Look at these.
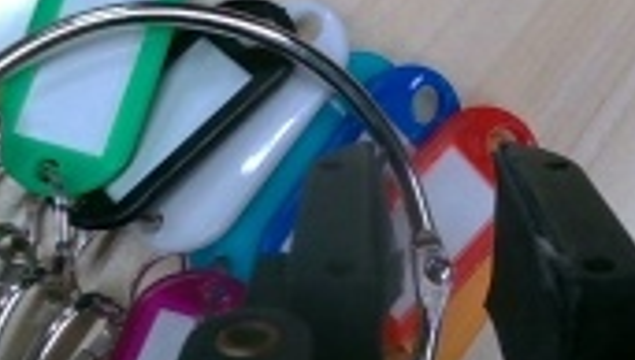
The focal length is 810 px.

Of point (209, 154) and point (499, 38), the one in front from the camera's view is point (209, 154).
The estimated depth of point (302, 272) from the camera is 0.076m.
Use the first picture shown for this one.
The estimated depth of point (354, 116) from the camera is 0.130m.
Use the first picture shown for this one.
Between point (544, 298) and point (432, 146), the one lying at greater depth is point (432, 146).
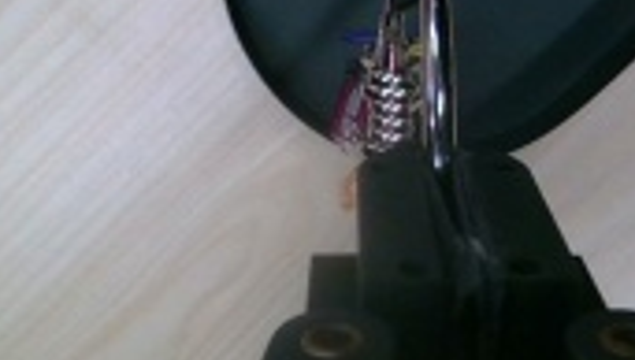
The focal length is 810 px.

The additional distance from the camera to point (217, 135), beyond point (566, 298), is 0.241m.
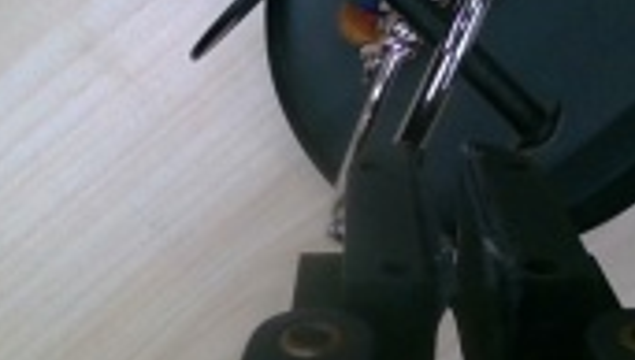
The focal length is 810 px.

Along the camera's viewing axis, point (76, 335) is 0.314m out.
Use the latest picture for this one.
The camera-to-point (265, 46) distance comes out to 0.286m.
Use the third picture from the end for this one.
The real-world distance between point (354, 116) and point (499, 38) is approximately 0.037m.
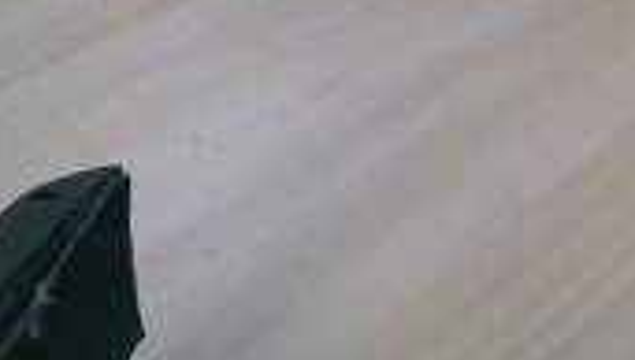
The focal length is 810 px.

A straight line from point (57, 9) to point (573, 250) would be 0.125m long.
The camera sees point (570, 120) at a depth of 0.194m.
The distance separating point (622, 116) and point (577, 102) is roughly 0.013m.
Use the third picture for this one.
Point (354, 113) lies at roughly 0.290m from the camera.
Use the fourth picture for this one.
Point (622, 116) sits 0.198m from the camera.
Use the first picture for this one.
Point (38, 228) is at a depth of 0.126m.
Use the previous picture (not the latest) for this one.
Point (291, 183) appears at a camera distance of 0.298m.
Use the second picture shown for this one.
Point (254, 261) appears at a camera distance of 0.332m.
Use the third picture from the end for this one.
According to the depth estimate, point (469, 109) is 0.314m from the camera.
